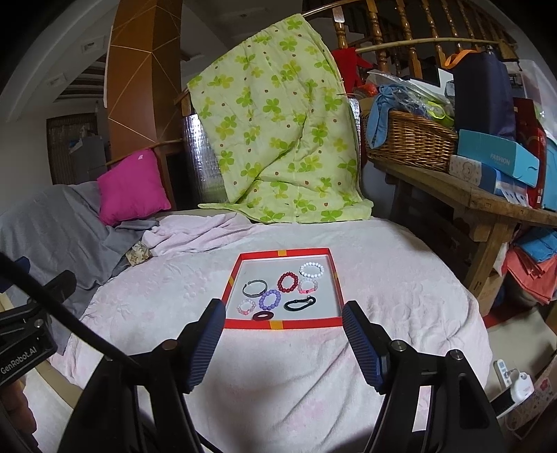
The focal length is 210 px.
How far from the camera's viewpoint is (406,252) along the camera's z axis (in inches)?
24.01

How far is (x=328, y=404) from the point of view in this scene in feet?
0.80

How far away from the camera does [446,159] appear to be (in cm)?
62.5

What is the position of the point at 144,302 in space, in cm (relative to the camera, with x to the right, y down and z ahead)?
(-38.8, 20.8, 50.0)

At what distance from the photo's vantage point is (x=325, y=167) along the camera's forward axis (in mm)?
1059

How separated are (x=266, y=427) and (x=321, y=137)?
1.17 metres

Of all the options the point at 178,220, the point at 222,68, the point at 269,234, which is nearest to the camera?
the point at 269,234

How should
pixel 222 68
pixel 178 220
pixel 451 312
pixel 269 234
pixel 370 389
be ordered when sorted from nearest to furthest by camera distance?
pixel 370 389 → pixel 451 312 → pixel 269 234 → pixel 178 220 → pixel 222 68

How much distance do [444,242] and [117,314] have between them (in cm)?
133.6

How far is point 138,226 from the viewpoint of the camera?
0.84 metres

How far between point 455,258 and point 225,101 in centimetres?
136.5

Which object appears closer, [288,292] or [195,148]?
[288,292]

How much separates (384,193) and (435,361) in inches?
51.31

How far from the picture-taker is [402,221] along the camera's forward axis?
3.893ft

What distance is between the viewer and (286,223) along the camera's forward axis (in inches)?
35.69

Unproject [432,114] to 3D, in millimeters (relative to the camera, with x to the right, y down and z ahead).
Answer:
(581, -449, 580)

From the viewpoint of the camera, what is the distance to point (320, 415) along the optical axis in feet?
0.76

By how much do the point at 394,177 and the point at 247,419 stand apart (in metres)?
1.31

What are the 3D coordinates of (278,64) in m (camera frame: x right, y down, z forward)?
(-0.004, -0.892, 0.930)

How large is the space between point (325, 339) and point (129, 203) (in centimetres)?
98.1

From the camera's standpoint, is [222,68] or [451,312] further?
[222,68]

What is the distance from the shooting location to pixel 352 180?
1.07m

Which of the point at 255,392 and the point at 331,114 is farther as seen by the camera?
the point at 331,114
